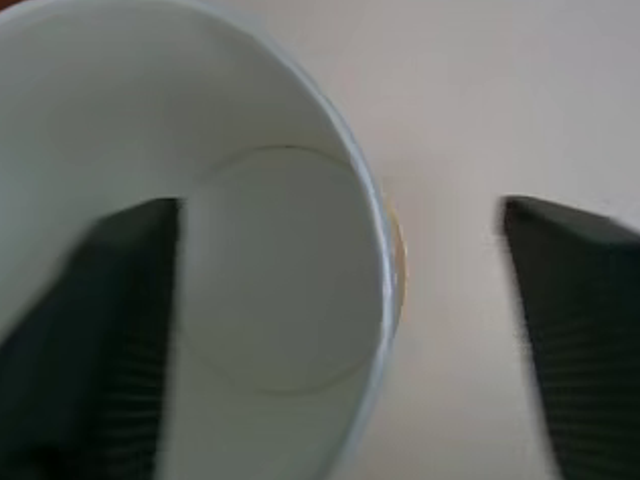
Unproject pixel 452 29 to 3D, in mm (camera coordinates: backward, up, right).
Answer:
(-173, 46, 29)

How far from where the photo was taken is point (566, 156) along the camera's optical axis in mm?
168

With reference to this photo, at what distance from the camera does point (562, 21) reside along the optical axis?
16.8 cm

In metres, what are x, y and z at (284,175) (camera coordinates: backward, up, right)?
(-0.172, 0.014, -0.008)

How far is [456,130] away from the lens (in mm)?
172

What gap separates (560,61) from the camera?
0.17 metres

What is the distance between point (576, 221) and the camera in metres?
0.09

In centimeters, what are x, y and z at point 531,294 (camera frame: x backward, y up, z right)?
(-10.2, -0.7, 2.6)

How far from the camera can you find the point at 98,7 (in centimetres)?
10.3

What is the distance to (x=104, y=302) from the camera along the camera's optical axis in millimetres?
73

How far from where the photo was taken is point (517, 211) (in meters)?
0.11

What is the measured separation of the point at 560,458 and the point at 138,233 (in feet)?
0.17

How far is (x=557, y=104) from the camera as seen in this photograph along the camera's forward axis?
0.17 m
